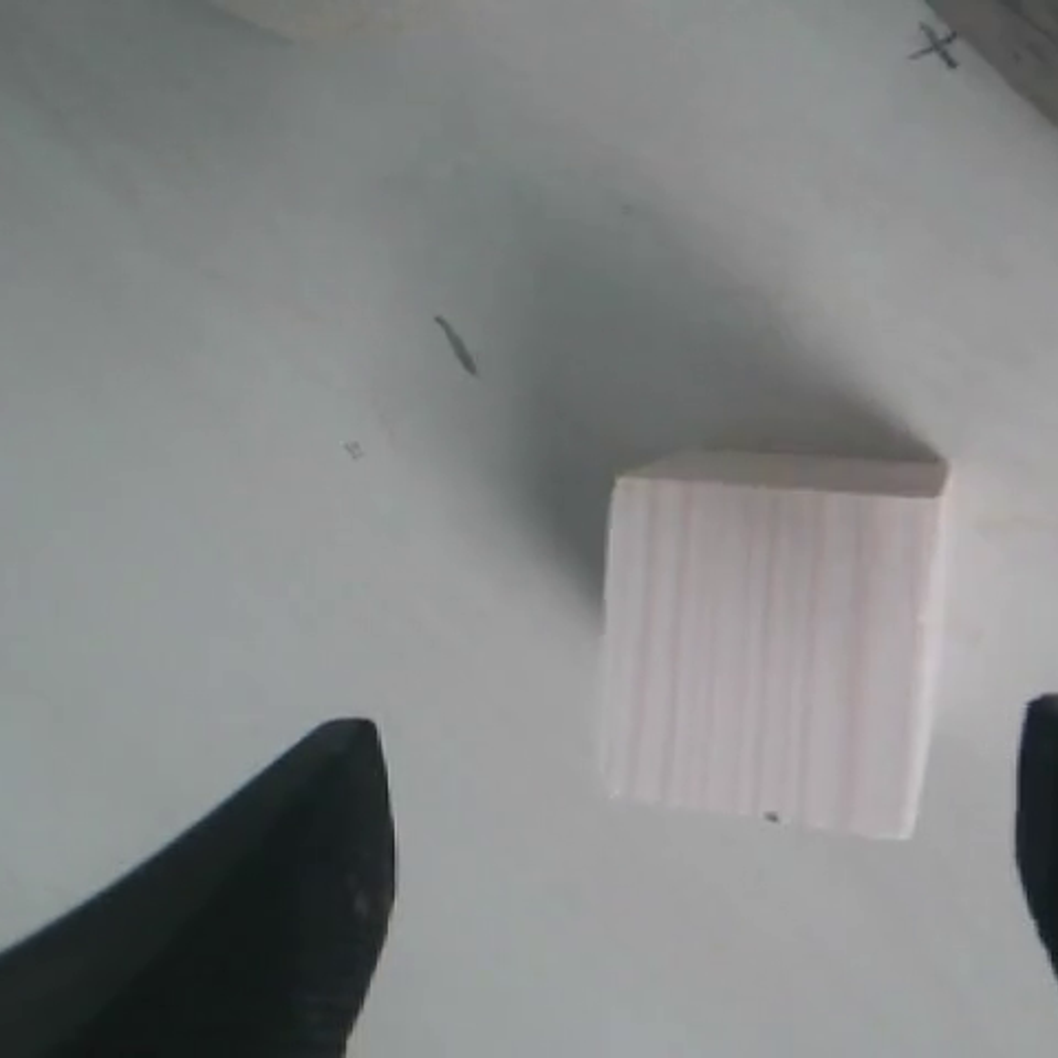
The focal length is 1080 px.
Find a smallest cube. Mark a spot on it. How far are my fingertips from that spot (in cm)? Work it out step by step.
Where the fingertips would meet: pixel (698, 791), depth ≈ 12.0 cm
Smallest cube: pixel (768, 578), depth ≈ 15.8 cm
Ahead = object depth − fingertip depth = 15.8 − 12.0 = 3.8 cm
Right of the fingertips ≈ 1.1 cm
Down from the fingertips ≈ -2.0 cm
Total distance = √(ahead² + right² + down²) = √(3.8² + 1.1² + (-2.0)²) = 4.4 cm
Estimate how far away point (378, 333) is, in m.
0.23
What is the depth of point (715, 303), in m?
0.21
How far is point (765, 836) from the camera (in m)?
0.22
